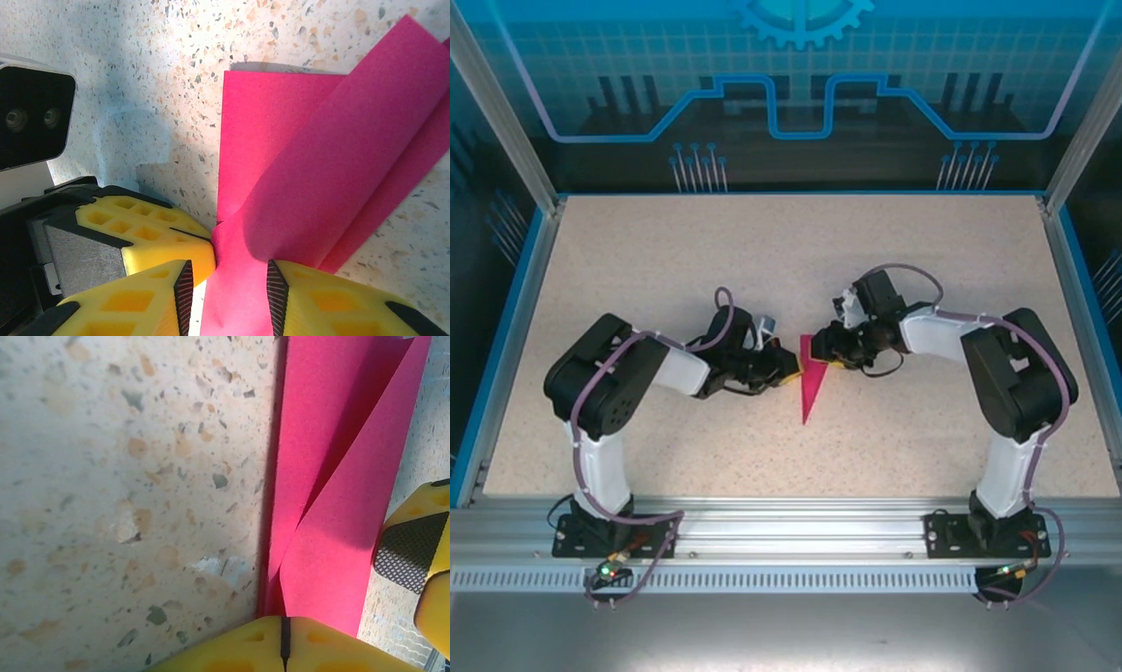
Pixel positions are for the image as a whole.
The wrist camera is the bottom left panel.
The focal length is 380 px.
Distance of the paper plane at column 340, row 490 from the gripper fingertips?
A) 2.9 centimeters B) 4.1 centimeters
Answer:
B)
